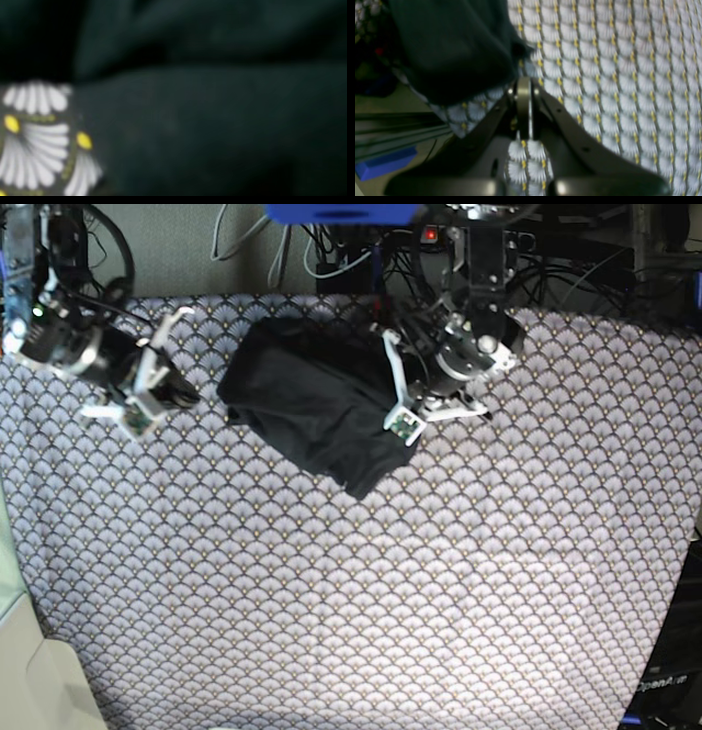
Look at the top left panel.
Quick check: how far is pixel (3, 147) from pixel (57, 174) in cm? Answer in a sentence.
I'd say 2.2 cm.

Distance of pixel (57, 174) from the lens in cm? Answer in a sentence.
The camera is 12.4 cm from pixel (57, 174).

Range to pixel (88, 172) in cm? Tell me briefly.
Looks like 12.3 cm.

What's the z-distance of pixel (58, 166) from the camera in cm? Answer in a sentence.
The camera is 12.5 cm from pixel (58, 166).

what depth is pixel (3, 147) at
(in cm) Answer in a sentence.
That's 12.9 cm.

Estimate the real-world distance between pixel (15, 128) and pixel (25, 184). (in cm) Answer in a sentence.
I'd say 2.0 cm.

